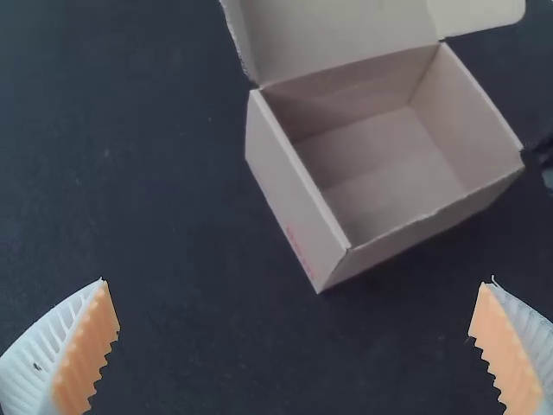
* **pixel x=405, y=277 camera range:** 365 millimeters
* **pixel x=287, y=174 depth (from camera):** 305 millimeters
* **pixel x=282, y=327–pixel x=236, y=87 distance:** 216 millimeters
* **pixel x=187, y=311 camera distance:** 327 millimeters
